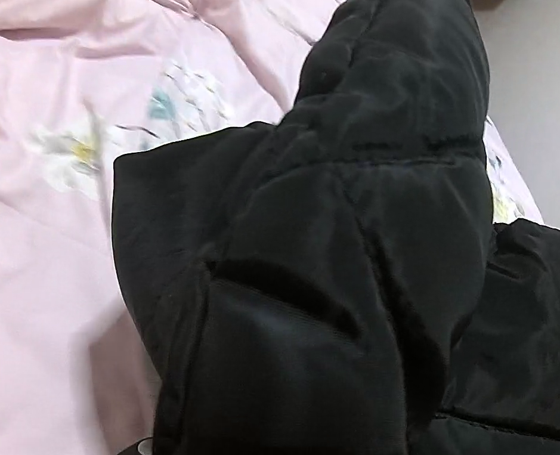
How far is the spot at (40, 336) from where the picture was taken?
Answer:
Its depth is about 19.1 centimeters.
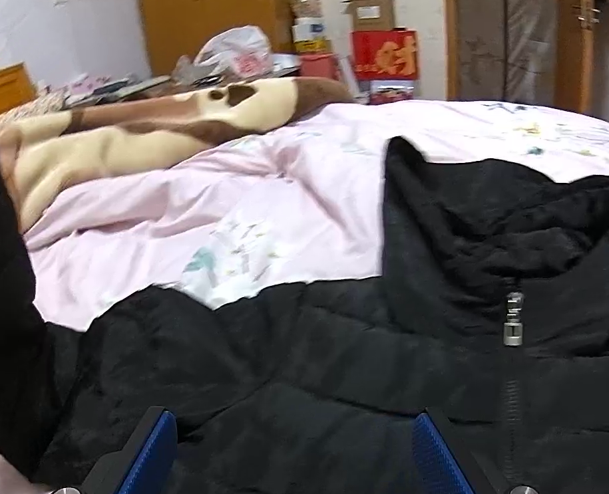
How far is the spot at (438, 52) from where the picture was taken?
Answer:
Its depth is about 234.2 centimeters.
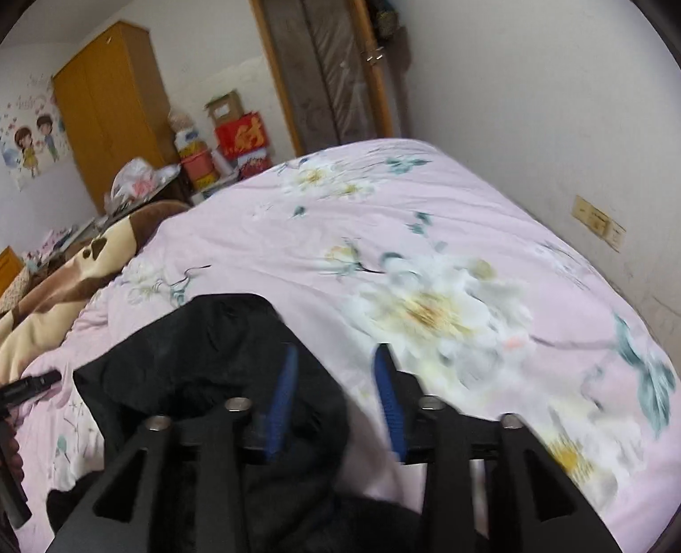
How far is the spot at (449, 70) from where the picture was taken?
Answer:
Its depth is about 116.4 centimeters.
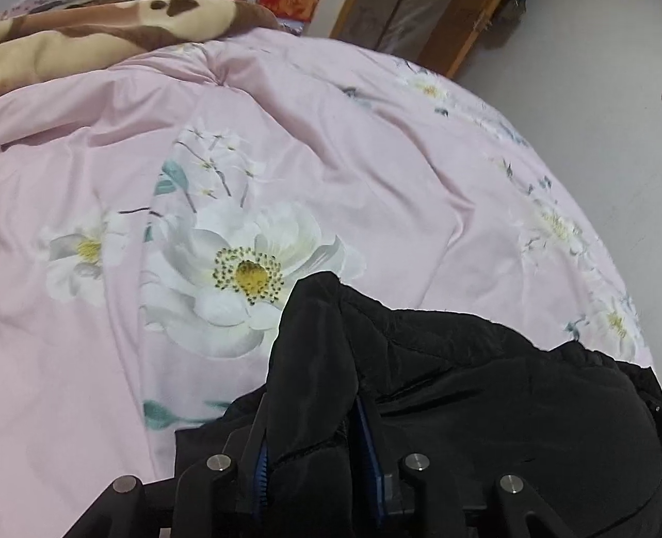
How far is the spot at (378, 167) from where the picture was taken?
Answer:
Its depth is about 36.1 centimeters.
